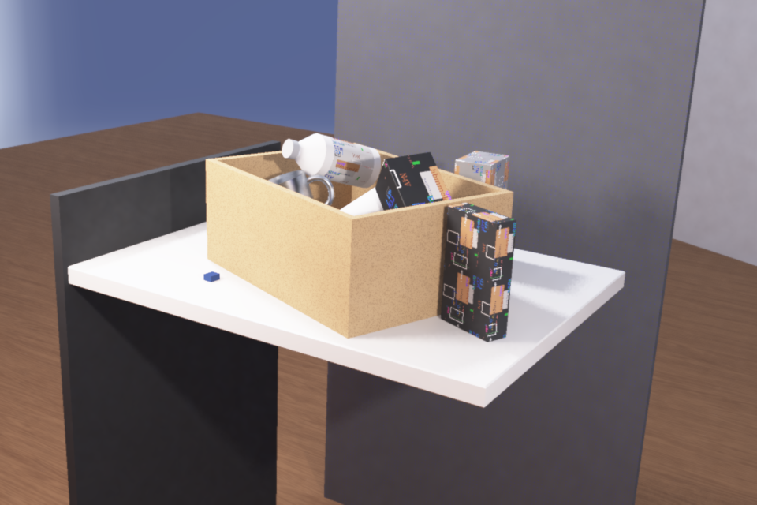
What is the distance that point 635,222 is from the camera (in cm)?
187.6

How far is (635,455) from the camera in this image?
1995mm

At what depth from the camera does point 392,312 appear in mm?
1368

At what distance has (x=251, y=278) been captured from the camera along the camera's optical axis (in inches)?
59.75

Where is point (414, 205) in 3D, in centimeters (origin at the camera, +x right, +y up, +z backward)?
(5.2, 6.7, -139.8)

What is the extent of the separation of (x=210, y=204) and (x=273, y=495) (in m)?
0.906

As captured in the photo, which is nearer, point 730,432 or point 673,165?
point 673,165

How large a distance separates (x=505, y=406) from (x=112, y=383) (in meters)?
0.865

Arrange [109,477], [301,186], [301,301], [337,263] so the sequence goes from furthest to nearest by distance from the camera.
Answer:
[109,477]
[301,186]
[301,301]
[337,263]

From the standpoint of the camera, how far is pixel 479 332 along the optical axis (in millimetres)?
1348

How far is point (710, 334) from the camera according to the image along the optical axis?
3.644 meters

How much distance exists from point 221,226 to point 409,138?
646mm

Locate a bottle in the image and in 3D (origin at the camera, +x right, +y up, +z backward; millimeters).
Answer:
[335,159], at (-69, 149, -1561)

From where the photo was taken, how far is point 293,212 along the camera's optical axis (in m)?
1.389

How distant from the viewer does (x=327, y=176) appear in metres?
1.577

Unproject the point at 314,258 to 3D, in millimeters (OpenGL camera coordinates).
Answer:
(-90, -8, -1365)

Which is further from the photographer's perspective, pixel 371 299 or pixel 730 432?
pixel 730 432

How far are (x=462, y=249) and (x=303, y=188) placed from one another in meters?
0.321
